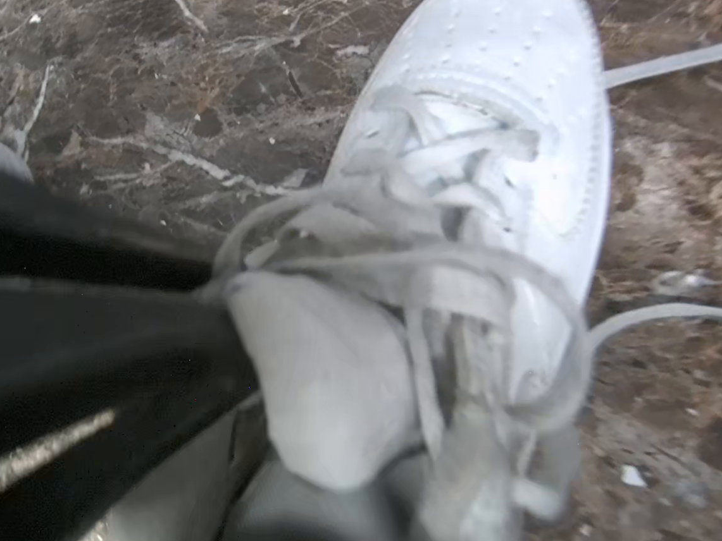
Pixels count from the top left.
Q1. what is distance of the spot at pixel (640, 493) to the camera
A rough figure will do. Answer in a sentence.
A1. The distance from the camera to the spot at pixel (640, 493) is 0.17 m.

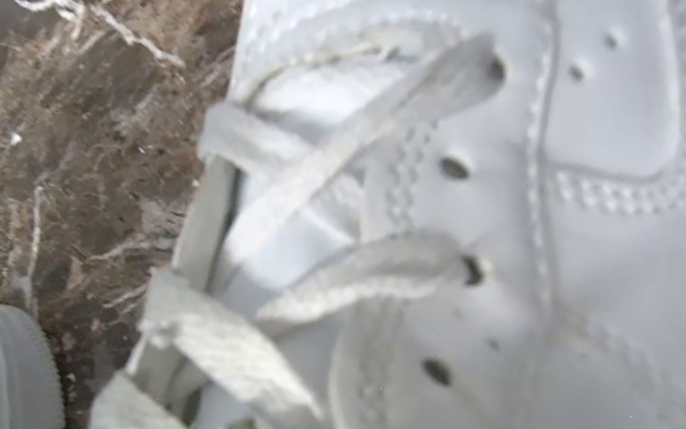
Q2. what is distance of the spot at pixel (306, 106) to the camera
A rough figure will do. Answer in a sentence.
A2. The distance from the camera to the spot at pixel (306, 106) is 0.10 m.

